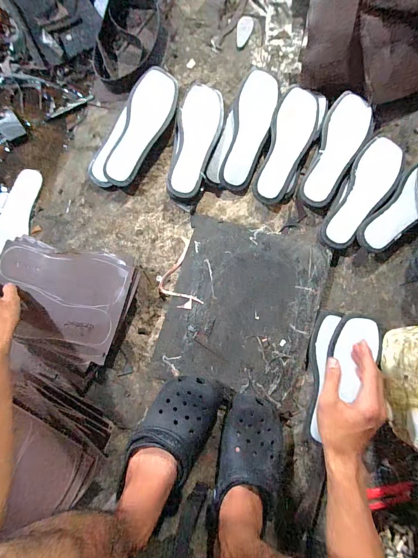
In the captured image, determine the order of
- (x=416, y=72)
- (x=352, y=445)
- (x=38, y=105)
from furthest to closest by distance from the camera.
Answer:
(x=38, y=105)
(x=416, y=72)
(x=352, y=445)

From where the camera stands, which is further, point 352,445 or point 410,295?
point 410,295

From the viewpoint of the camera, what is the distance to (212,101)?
1.890ft

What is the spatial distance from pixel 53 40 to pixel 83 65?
0.267ft

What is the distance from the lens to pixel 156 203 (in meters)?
0.59

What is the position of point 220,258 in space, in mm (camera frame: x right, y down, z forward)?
(23, -41, 554)

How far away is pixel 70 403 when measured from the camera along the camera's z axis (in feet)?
1.66

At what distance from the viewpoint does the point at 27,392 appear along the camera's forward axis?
499 mm

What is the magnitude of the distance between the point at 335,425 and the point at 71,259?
20.00 inches

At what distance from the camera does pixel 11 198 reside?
633 millimetres

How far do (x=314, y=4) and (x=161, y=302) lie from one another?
2.073 ft

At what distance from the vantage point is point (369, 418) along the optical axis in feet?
1.15

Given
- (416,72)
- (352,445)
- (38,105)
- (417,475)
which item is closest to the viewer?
(352,445)

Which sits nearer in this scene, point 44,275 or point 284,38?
point 44,275

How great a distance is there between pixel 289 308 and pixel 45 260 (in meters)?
0.47

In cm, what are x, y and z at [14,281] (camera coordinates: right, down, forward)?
(-35.9, 0.4, 52.3)

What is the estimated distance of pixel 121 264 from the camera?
20.66 inches

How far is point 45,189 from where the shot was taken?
0.64m

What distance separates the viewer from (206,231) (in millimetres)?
564

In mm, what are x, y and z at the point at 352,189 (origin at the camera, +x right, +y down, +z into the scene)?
(281, -176, 557)

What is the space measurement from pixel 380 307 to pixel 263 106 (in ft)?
1.51

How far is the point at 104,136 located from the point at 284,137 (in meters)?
0.37

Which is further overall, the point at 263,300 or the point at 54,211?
the point at 54,211
